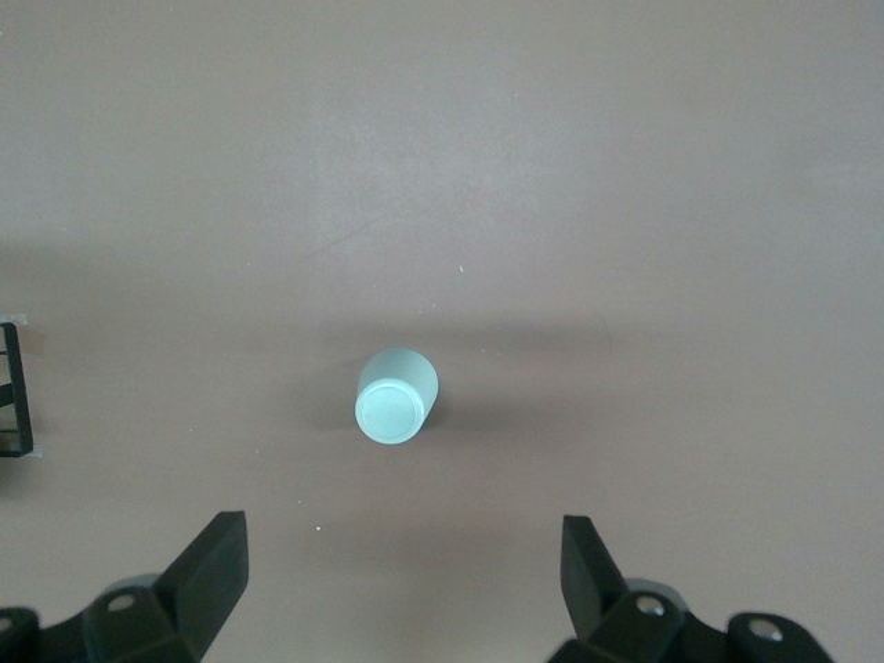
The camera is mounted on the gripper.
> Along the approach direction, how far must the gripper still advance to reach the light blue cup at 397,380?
About 26.8 cm.
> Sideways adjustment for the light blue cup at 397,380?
Left 2.5 cm.
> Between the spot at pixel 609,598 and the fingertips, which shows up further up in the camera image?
The fingertips.
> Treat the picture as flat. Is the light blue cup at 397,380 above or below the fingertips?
Above.
